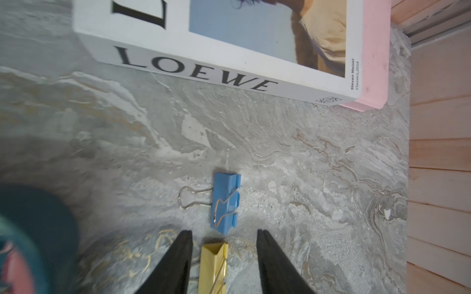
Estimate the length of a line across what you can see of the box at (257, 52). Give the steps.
Real size: about 27.8 cm
Opposite edges: (90, 52), (361, 52)
Apparent size = 361 - 90 = 271 px
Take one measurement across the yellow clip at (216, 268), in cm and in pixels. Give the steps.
Real size: about 2.7 cm
Opposite edges: (199, 267), (227, 269)
Apparent size = sqrt((227 - 199)^2 + (269 - 267)^2) = 28 px
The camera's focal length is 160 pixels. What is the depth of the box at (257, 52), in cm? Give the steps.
Distance = focal length * real size / apparent size = 160 * 27.8 / 271 = 16.4 cm
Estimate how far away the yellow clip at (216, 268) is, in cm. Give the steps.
Distance = focal length * real size / apparent size = 160 * 2.7 / 28 = 15.4 cm
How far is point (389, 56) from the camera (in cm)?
30.3
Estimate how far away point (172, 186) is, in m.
0.157
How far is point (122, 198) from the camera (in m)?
0.141
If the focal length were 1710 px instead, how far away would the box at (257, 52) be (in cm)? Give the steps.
Distance = focal length * real size / apparent size = 1710 * 27.8 / 271 = 175.4 cm
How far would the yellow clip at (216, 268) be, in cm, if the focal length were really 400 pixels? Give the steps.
Distance = focal length * real size / apparent size = 400 * 2.7 / 28 = 38.6 cm
